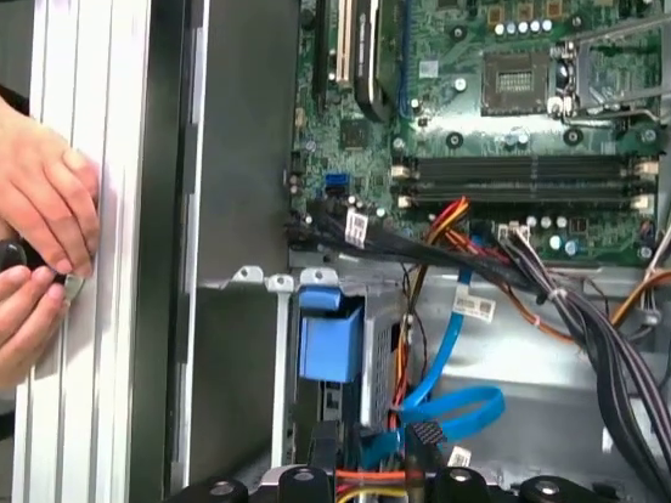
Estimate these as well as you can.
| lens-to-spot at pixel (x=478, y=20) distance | 0.328 m |
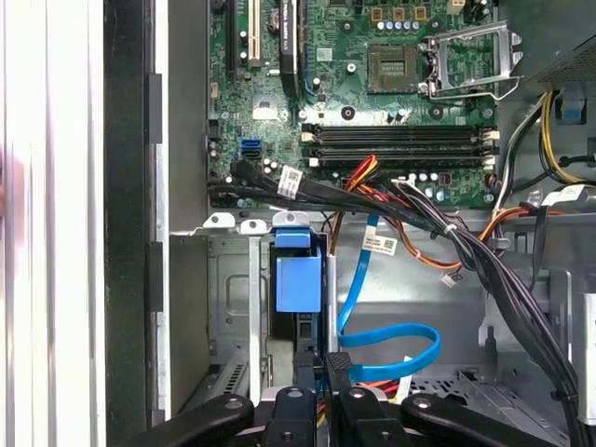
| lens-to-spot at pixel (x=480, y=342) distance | 0.269 m |
